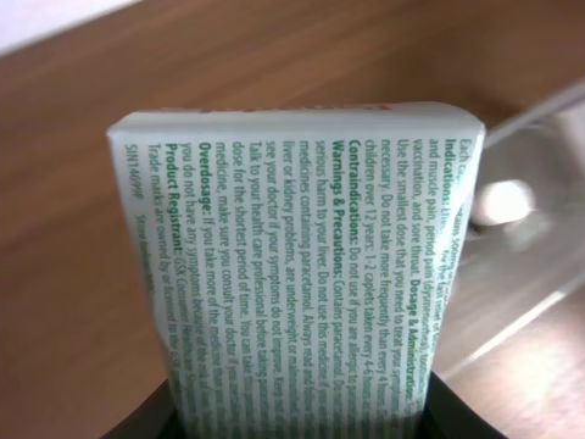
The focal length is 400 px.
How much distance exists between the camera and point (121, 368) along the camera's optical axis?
33.5 cm

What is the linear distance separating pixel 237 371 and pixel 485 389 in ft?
1.294

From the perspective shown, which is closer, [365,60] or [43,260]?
[43,260]

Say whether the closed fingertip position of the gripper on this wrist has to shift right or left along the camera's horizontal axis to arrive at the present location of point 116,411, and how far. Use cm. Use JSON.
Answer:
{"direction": "left", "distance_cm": 14.8}

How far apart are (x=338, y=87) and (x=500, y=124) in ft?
0.591

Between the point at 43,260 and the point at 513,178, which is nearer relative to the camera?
the point at 43,260

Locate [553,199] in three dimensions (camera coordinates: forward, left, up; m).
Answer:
(0.411, -0.280, 0.021)

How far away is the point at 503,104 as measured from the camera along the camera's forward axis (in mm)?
417

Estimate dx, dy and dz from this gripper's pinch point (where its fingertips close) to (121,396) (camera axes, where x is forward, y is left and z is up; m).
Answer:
(0.236, 0.145, -0.114)

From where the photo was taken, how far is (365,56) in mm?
402

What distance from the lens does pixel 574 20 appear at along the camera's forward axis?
0.445 metres

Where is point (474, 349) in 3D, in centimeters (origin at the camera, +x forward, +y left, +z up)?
(37.9, -17.9, -12.7)

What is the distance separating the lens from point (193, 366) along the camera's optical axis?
64 mm

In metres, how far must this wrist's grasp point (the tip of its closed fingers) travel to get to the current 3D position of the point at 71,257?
0.310

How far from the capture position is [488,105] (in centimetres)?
41.4

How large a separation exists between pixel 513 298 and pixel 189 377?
410 mm

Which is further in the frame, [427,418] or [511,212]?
[511,212]

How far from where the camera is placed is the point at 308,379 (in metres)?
0.066

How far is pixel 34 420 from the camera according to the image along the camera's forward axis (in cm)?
32.1

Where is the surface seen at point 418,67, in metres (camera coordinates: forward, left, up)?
(0.408, -0.132, 0.159)

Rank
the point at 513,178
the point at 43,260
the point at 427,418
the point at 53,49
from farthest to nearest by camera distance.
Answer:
the point at 513,178 > the point at 53,49 > the point at 43,260 > the point at 427,418

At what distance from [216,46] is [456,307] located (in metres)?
0.344

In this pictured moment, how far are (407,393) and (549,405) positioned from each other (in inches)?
16.87

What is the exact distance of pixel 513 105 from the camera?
1.373 ft

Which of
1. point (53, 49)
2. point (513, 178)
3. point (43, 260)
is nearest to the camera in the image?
point (43, 260)

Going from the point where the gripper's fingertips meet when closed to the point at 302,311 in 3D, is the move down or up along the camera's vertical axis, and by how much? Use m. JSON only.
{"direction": "up", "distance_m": 0.020}
